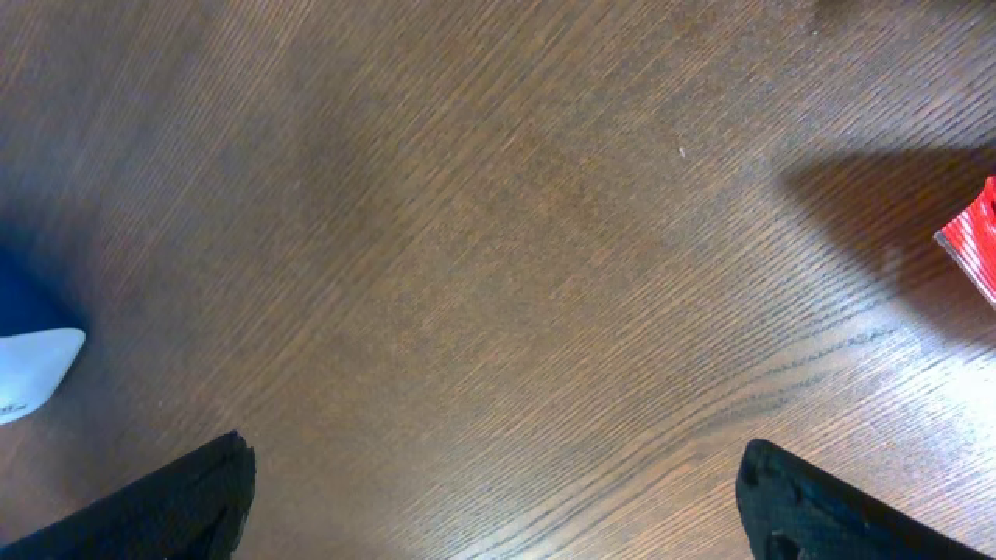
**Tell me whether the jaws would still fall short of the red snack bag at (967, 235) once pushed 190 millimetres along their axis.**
no

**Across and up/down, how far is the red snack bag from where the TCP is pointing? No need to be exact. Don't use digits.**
right one hundred forty-five millimetres / up nineteen millimetres

